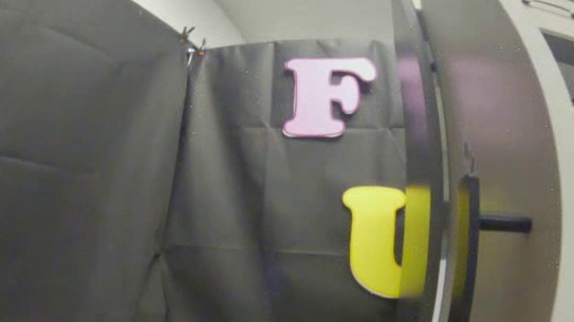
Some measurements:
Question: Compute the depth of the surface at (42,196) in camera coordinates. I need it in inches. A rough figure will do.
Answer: About 24in.

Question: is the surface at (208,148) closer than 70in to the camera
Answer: Yes.

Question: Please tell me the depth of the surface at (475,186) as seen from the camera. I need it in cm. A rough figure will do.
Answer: About 17cm.

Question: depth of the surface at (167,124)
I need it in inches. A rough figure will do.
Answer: About 43in.

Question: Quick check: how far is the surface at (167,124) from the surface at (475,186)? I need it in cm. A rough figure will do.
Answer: About 107cm.

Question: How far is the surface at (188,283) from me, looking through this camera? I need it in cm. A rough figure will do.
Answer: About 96cm.

